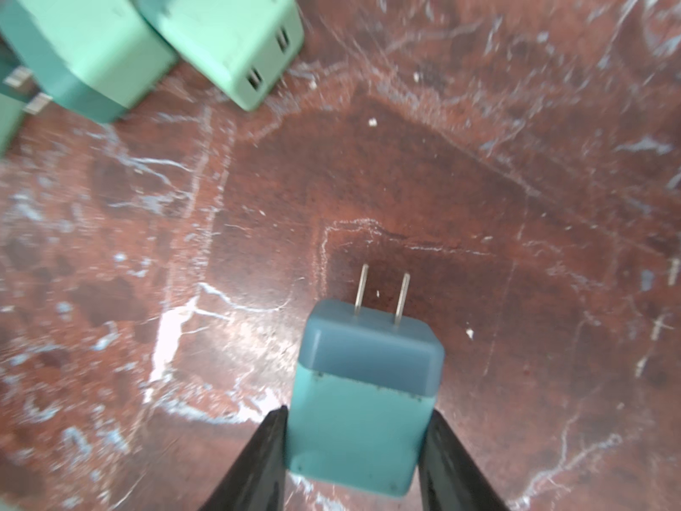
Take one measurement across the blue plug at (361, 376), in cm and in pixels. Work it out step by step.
Actual span ≈ 4.0 cm
Endpoints: (298, 363), (437, 393)
Apparent span = √((437 - 298)² + (393 - 363)²) = 142 px
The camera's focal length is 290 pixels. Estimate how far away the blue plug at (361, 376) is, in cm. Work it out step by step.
Depth = focal length · actual span / apparent span = 290 · 4.0 / 142 = 8.2 cm
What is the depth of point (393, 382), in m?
0.079
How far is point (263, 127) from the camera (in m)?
0.129
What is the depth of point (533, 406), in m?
0.130
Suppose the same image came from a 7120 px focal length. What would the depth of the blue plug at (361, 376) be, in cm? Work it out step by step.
Depth = focal length · actual span / apparent span = 7120 · 4.0 / 142 = 200.6 cm
